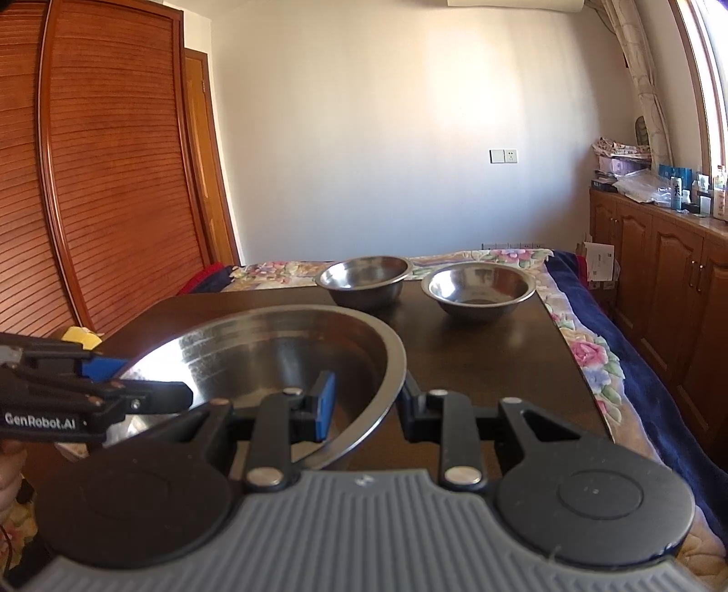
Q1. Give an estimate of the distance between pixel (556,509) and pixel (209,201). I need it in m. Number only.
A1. 2.33

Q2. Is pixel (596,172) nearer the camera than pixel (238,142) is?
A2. Yep.

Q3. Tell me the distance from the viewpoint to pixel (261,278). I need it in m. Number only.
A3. 1.34

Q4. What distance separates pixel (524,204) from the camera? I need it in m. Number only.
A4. 1.77

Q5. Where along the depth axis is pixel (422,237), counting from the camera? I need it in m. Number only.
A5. 2.00

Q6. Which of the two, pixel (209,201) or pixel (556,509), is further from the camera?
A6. pixel (209,201)

